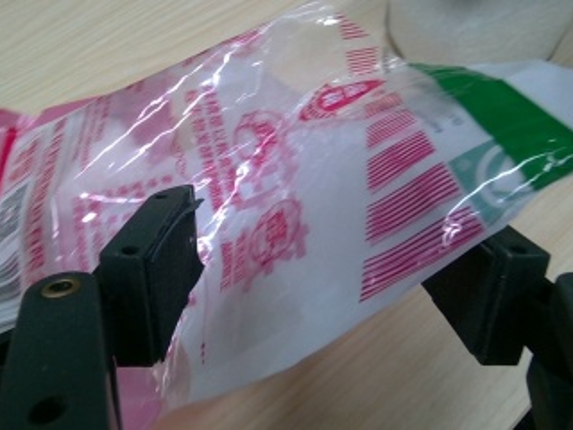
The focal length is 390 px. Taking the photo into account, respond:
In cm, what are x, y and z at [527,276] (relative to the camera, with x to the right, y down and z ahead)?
(4.4, 1.1, 7.2)

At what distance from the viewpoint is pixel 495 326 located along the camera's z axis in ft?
0.24

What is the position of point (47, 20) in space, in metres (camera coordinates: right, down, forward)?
(-0.172, -0.140, 0.275)

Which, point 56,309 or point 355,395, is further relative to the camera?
point 355,395

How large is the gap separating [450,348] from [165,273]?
10.6 cm

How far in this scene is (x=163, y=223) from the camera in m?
0.09

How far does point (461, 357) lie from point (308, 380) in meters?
0.05

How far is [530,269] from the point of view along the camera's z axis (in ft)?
0.23

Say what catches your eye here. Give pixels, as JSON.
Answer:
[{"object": "plastic pouch", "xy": [296, 180]}]

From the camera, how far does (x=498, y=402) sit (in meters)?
0.13

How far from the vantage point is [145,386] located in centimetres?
13.1

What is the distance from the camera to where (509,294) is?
7.2 centimetres

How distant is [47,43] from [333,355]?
273mm

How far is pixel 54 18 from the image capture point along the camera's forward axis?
275mm

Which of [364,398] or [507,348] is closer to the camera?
[507,348]

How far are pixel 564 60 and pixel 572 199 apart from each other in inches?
3.53

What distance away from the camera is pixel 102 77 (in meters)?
0.23
